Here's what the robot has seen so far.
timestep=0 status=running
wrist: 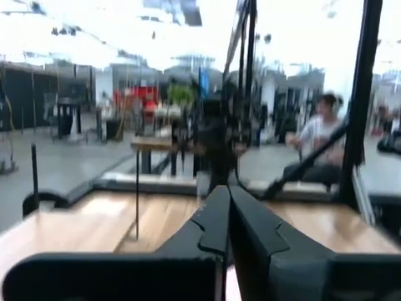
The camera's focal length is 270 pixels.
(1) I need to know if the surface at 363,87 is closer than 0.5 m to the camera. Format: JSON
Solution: {"answer": false}
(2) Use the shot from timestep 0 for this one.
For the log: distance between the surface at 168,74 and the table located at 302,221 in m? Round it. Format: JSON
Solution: {"answer_m": 4.4}
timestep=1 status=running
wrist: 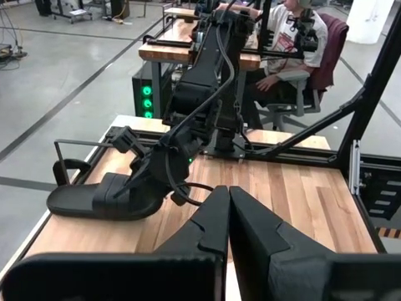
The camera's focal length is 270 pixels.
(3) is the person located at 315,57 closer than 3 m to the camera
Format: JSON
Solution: {"answer": true}
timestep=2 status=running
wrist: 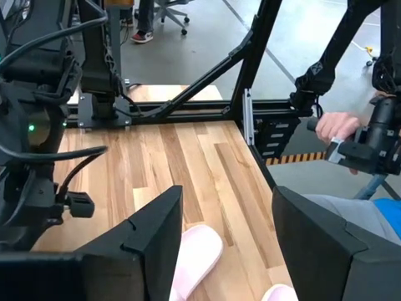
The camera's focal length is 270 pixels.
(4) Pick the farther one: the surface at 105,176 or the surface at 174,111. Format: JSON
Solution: {"answer": "surface at 174,111"}
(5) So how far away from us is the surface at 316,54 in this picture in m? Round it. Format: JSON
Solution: {"answer_m": 3.5}
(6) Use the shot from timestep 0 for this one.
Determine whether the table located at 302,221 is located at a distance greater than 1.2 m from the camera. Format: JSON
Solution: {"answer": false}
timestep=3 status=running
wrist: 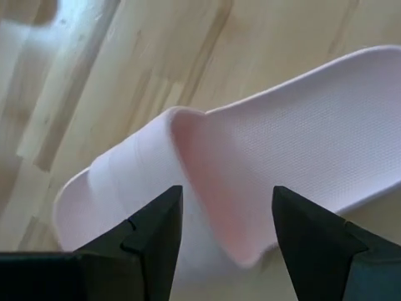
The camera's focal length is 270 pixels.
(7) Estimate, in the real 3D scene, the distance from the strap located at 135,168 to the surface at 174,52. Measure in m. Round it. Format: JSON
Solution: {"answer_m": 0.1}
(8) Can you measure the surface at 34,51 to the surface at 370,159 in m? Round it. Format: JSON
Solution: {"answer_m": 0.3}
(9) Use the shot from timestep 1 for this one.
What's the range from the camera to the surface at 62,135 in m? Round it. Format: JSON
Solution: {"answer_m": 2.4}
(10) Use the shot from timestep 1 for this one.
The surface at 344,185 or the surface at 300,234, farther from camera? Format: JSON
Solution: {"answer": "surface at 344,185"}
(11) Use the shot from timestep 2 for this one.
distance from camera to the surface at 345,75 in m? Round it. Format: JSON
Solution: {"answer_m": 3.4}
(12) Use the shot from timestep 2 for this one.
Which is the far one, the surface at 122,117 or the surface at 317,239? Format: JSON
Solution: {"answer": "surface at 122,117"}
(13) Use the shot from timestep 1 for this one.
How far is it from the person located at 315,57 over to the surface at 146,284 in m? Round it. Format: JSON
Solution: {"answer_m": 1.8}
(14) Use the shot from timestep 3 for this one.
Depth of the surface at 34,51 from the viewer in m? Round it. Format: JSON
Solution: {"answer_m": 0.3}
